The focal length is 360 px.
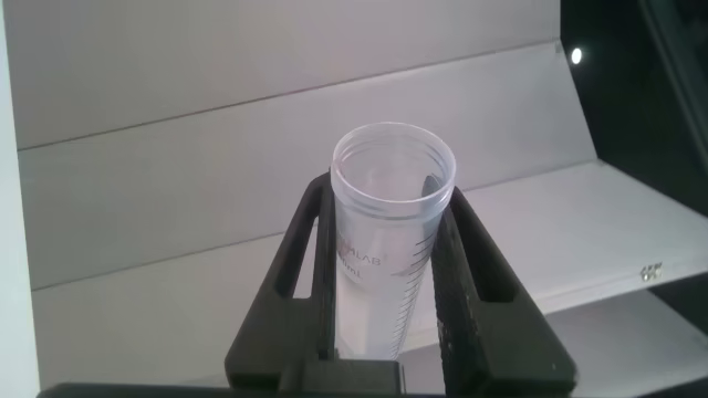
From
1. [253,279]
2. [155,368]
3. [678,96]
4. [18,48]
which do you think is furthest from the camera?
[678,96]

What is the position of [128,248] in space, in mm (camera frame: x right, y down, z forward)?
(-607, 124, 972)

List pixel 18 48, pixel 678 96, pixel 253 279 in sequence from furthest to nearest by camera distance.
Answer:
pixel 678 96 > pixel 18 48 > pixel 253 279

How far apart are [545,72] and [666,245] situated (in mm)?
643

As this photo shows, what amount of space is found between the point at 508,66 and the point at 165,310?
3.911ft

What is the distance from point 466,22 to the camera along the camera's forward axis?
1.096 m

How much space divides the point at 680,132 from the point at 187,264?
2946 millimetres

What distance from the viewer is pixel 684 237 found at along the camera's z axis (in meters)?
0.789

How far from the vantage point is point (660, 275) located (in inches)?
29.32

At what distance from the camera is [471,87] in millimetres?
1117

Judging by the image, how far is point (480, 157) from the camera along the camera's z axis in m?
1.093

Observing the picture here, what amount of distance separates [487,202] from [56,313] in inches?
44.53

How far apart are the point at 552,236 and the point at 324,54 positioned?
78.3 centimetres

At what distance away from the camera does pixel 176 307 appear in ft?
2.660

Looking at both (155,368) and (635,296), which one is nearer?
(155,368)

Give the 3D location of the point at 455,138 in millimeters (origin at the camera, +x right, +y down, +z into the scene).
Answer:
(315, -195, 1091)

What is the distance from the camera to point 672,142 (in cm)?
230.0

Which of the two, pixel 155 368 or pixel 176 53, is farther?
pixel 176 53

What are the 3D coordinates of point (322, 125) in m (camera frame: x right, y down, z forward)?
(-0.085, -0.227, 1.052)

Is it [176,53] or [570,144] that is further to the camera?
[570,144]

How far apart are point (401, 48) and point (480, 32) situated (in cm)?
26.4

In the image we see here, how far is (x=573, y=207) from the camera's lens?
37.04 inches

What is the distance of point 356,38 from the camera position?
1.046 meters
